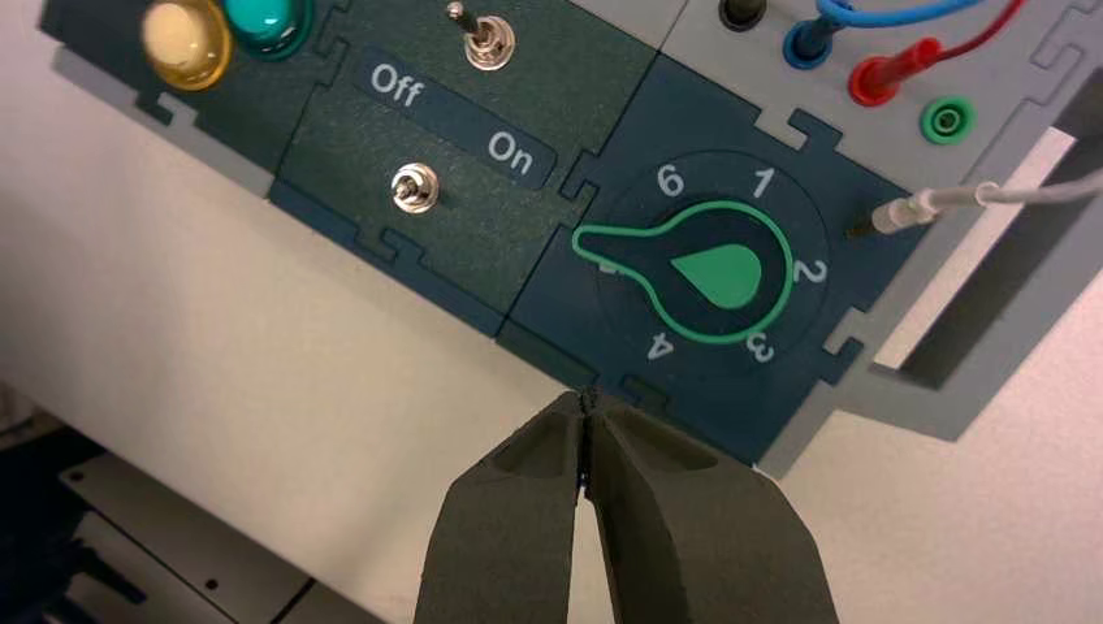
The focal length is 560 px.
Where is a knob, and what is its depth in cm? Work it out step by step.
Position in the image: (714, 273)
Edges: (675, 215), (699, 343)
Span in pixels = √((699 - 675)² + (343 - 215)²) = 130 px
True span ≈ 3.9 cm
Depth = focal length × true span / span in pixels = 560 × 3.9 / 130 = 16.8 cm
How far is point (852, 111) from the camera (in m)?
0.17
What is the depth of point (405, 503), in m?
0.31
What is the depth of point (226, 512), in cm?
33.5
